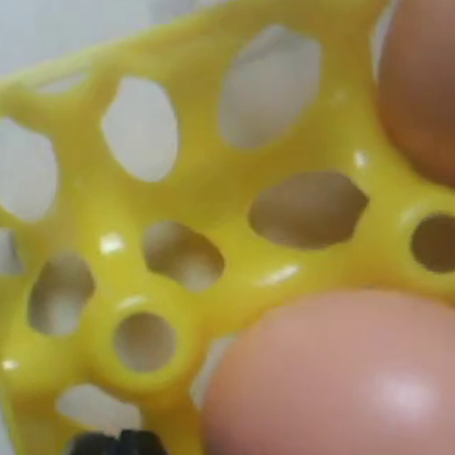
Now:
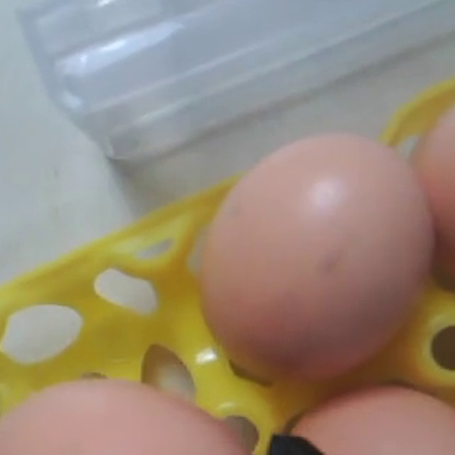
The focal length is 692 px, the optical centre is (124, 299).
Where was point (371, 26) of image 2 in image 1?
out of view
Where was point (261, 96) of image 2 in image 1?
out of view
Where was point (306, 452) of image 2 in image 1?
on the gripper
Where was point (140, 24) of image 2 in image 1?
out of view
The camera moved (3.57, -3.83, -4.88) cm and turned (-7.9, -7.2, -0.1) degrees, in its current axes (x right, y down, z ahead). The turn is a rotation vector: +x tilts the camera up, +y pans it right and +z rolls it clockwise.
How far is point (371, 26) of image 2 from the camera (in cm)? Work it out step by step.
In image 1: out of view, so can't triangulate
Depth: about 18.1 cm
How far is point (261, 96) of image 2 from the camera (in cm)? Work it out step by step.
In image 1: out of view, so can't triangulate
Depth: about 18.5 cm
